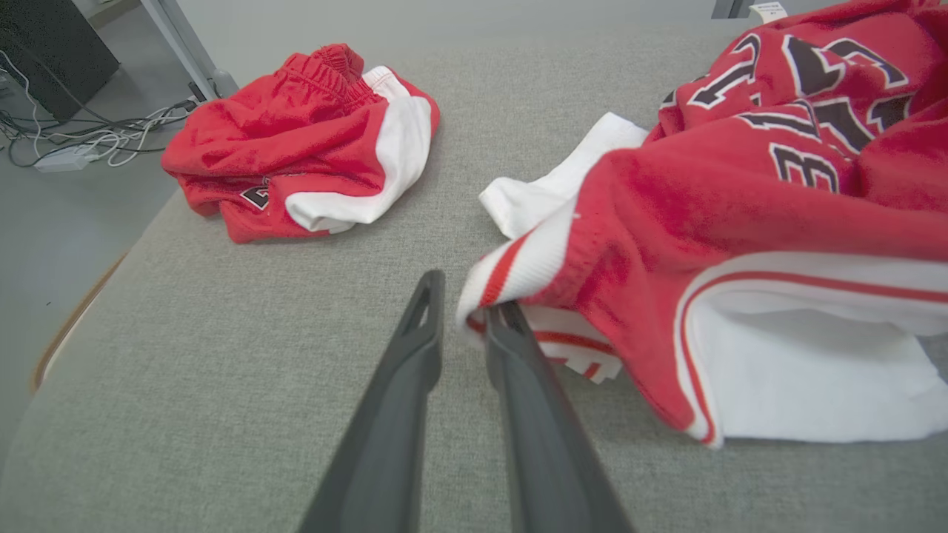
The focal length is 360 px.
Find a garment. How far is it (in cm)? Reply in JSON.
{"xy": [298, 156], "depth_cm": 21.7}
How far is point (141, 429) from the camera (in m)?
0.169
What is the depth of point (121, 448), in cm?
16.6
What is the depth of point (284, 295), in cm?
19.9
